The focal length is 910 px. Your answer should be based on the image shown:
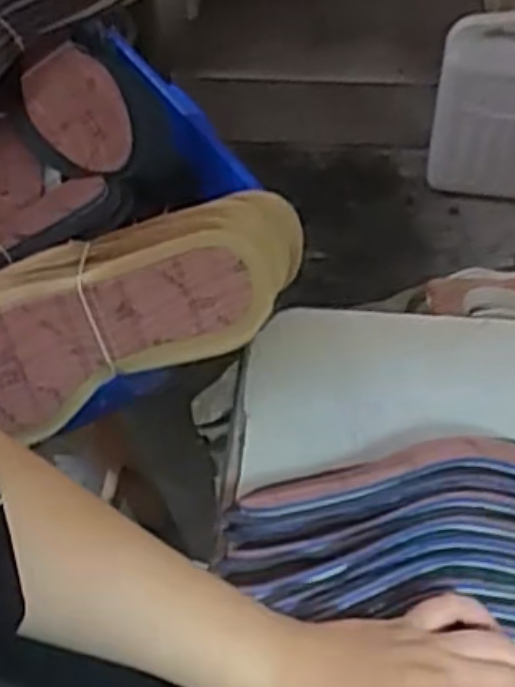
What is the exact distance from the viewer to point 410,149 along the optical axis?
206.2 centimetres

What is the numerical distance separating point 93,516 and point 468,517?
22.3 centimetres

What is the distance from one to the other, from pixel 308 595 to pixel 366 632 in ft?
0.175

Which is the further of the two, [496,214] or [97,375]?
[496,214]

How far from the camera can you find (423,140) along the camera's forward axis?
6.765ft

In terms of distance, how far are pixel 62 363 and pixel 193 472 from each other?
96.4 centimetres

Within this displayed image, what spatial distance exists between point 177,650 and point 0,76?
0.575 metres

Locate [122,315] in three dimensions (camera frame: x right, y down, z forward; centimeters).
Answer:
(-9.2, -1.9, 62.2)

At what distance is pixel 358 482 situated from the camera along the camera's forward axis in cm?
58.4

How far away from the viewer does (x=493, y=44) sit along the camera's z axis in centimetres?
171.3

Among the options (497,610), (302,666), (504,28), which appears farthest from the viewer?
(504,28)

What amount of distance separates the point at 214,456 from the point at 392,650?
1114mm

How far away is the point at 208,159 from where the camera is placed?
2.880 ft

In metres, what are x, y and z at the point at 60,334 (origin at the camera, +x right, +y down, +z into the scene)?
(-0.132, -0.006, 0.613)

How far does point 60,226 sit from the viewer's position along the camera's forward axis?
0.757 m

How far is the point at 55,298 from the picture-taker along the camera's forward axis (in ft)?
1.990

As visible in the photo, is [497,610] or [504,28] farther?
[504,28]

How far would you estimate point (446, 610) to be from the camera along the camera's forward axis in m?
0.482

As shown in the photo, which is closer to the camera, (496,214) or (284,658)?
(284,658)

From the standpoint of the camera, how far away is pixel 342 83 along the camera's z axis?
6.288 feet

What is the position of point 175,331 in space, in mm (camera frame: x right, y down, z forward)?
(-56, -8, 622)

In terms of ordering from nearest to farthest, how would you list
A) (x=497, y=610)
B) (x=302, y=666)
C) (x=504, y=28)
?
1. (x=302, y=666)
2. (x=497, y=610)
3. (x=504, y=28)

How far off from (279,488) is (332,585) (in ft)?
0.303
